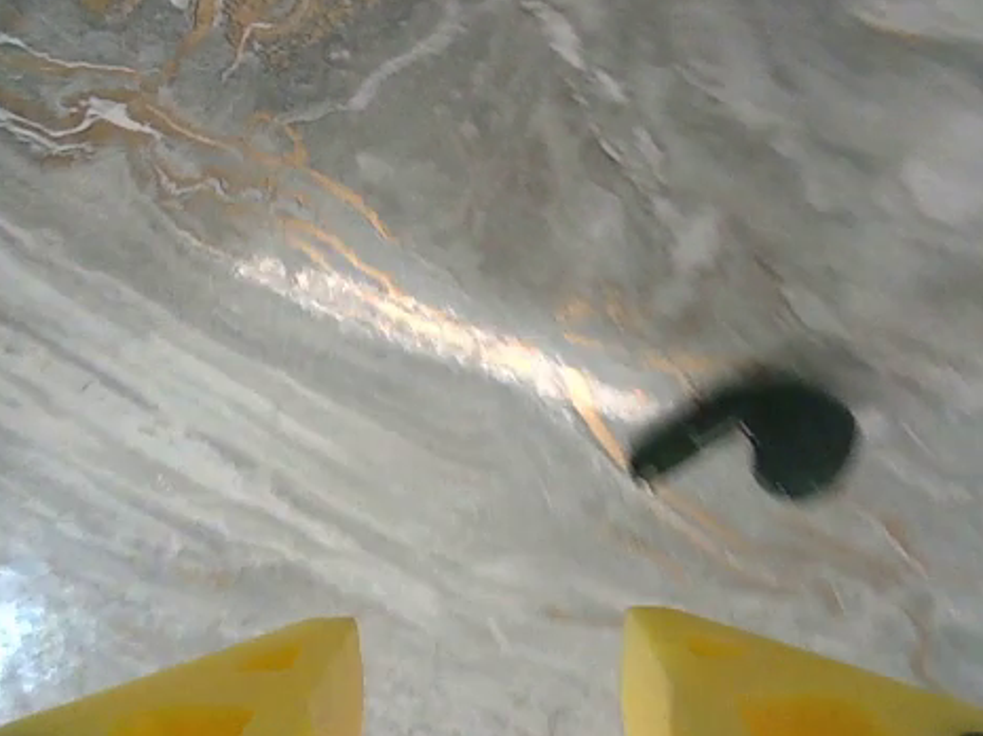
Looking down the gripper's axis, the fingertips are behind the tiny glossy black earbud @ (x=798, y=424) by 0.03 m.
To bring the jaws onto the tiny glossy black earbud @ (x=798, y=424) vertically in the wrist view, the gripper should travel 0.01 m up.
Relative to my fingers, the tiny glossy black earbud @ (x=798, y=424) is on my right.
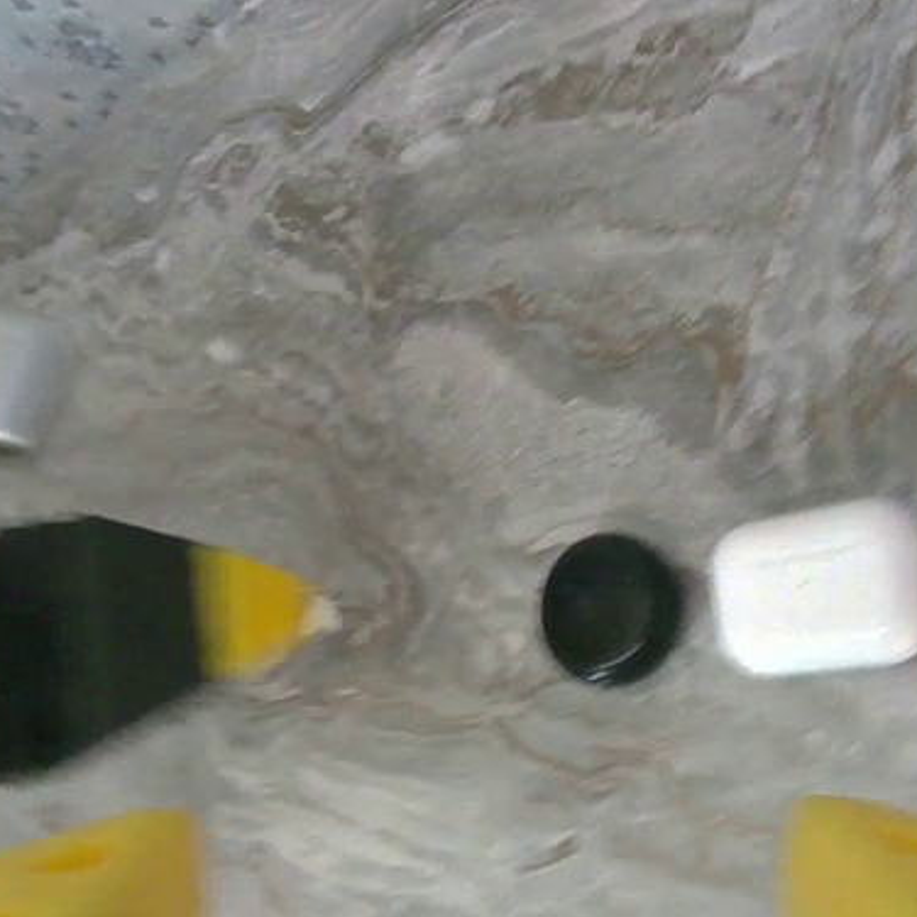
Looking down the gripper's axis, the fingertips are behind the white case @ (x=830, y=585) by 0.15 m.
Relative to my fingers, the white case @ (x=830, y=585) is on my right.
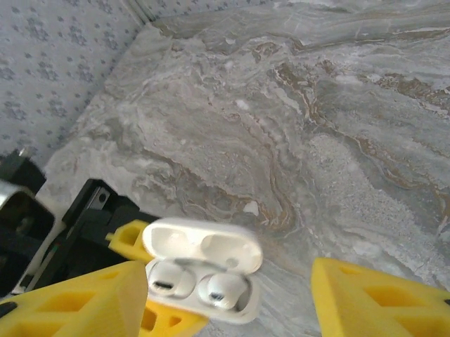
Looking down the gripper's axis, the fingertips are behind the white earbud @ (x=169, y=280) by 0.02 m.
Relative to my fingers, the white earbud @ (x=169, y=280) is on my left.
